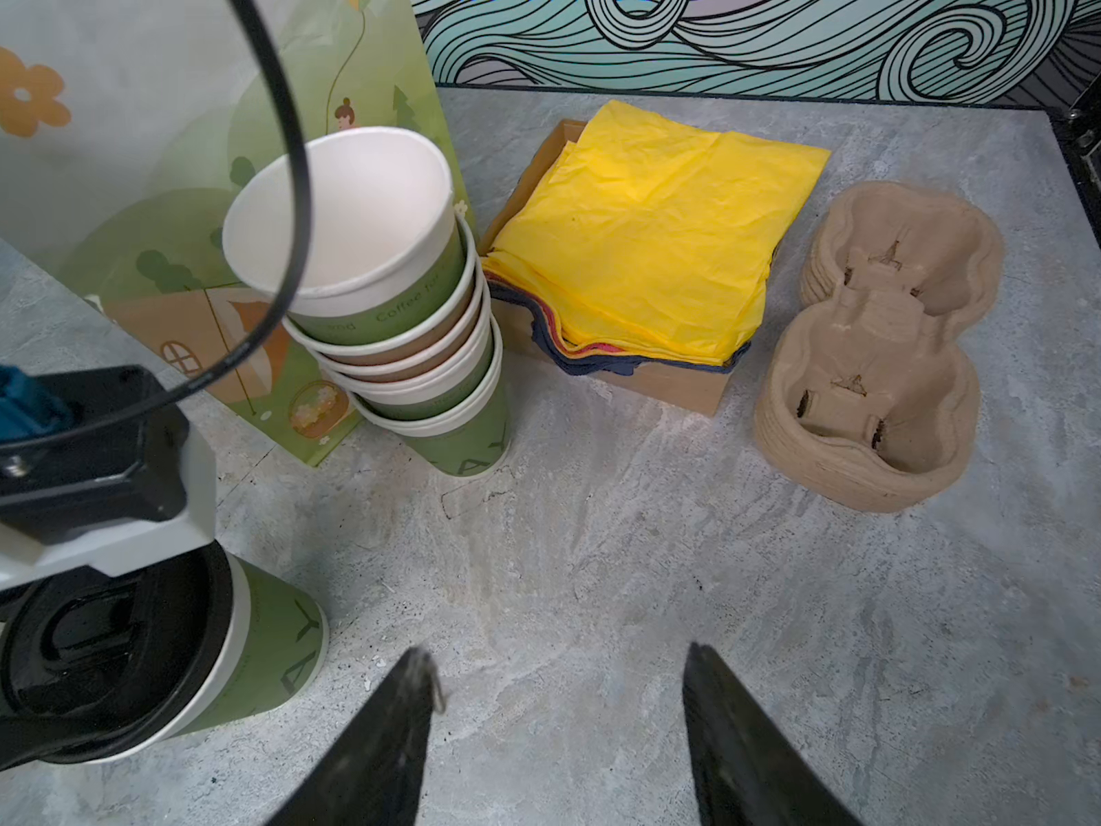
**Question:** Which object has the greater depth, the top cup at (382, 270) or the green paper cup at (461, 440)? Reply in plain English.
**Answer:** The green paper cup is further away.

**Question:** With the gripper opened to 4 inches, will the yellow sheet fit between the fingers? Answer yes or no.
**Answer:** no

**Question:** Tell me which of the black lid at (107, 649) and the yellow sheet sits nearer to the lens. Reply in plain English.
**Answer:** The black lid is nearer the lens.

